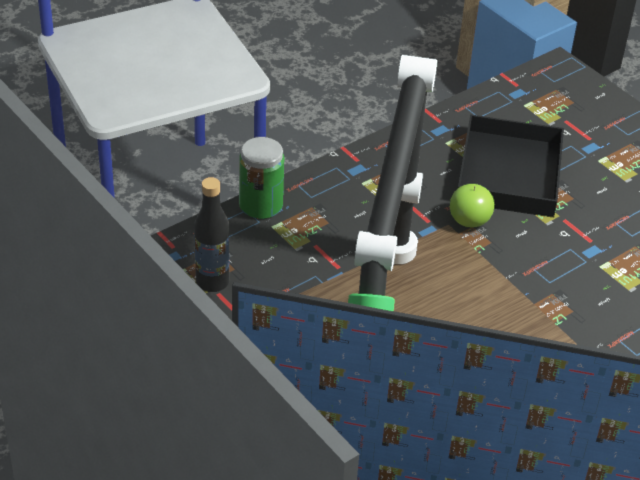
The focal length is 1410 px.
### I'd like the distance from the camera to the bottle located at [211, 240]. Tell me briefly.
7.9 ft.

### Guess how far the tray located at [514, 163] is from the lens. Tell me briefly.
About 9.2 ft from the camera.

### closer to camera: the spot at pixel [251, 107] or the spot at pixel [609, 124]? Answer in a sentence.
The spot at pixel [609, 124] is closer.

### does the camera sit more than 5 ft from the spot at pixel [453, 258]
Yes.

